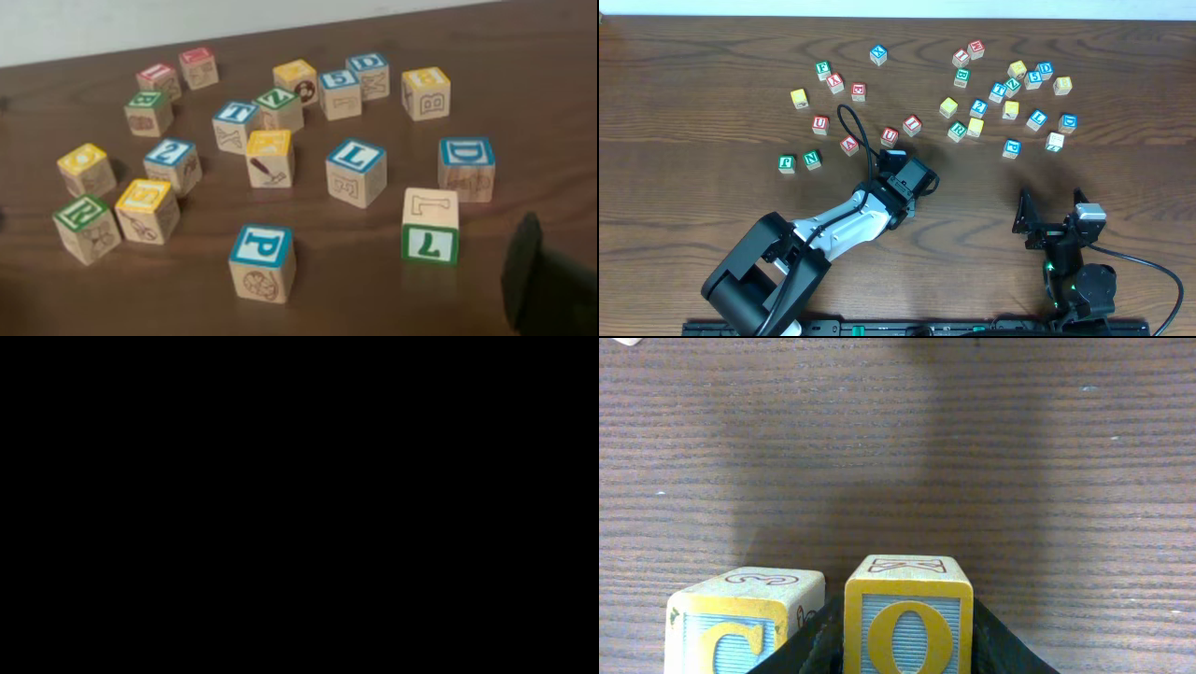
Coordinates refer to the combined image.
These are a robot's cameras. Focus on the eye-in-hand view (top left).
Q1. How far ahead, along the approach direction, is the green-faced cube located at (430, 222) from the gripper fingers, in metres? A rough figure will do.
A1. 0.16

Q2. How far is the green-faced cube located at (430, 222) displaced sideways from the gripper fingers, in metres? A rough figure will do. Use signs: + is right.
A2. +0.10

